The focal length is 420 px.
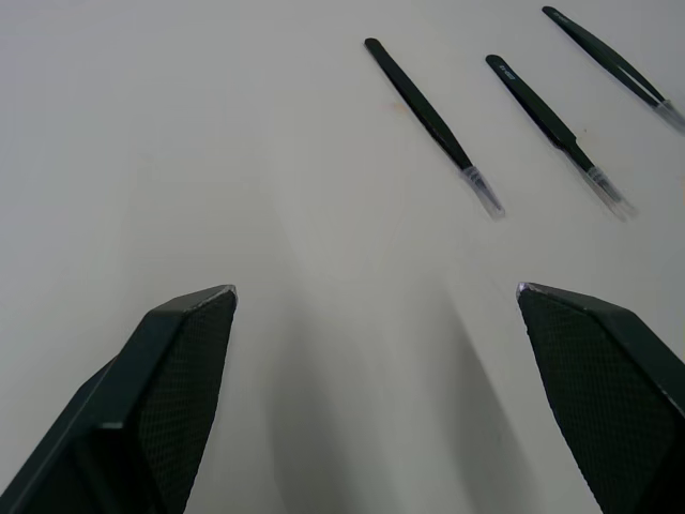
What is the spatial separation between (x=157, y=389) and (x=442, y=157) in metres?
0.148

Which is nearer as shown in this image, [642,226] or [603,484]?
[603,484]

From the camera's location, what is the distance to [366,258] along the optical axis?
5.70 inches

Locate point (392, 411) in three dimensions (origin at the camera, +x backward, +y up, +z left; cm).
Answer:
(-11.7, -4.4, -1.4)

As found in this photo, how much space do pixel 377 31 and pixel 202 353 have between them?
21.1cm

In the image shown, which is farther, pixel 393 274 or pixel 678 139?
pixel 678 139

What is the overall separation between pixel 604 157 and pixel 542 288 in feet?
0.411

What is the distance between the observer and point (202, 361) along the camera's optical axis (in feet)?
0.260

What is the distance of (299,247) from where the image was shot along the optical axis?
14.5 cm

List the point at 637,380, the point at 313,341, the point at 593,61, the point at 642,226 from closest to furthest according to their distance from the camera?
the point at 637,380 < the point at 313,341 < the point at 642,226 < the point at 593,61

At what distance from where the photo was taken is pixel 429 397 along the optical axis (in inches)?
4.74

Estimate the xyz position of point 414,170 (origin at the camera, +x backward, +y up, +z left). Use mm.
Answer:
(-171, 34, -29)

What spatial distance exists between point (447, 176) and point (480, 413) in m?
0.093

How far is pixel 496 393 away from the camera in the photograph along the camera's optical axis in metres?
0.122

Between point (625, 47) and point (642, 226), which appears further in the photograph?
point (625, 47)

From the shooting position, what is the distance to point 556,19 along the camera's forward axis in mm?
249

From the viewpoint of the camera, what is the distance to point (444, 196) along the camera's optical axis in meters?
0.164

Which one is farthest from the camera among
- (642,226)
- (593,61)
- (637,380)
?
(593,61)

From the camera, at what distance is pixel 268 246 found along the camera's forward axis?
0.144 metres

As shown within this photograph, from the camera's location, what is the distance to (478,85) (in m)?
0.208

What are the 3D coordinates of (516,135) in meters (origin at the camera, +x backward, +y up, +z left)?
(-0.189, 0.054, -0.078)

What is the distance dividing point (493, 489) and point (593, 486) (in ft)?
0.137

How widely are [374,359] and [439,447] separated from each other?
0.029m
